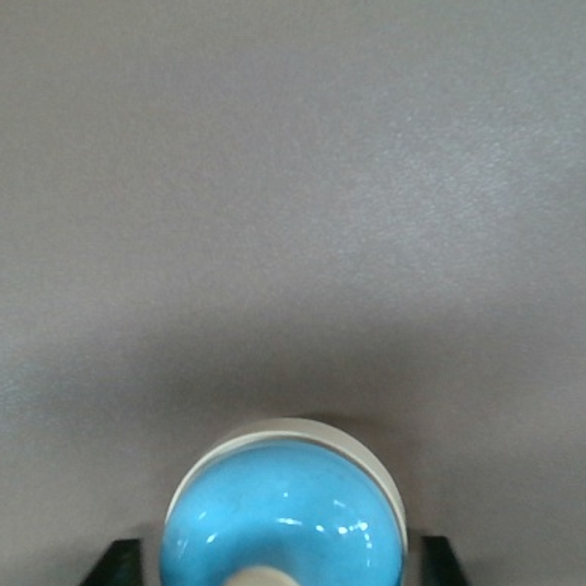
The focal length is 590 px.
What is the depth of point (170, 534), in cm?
13.4
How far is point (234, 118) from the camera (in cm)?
14.9
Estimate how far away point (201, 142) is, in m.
0.15
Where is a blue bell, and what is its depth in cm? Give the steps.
Position in the image: (282, 553)
Edges: (163, 534), (403, 574)
Apparent size = sqrt((403 - 163)^2 + (574 - 534)^2) = 243 px
Actual size ≈ 5.5 cm
Depth = focal length * actual size / apparent size = 590 * 5.5 / 243 = 13.4 cm
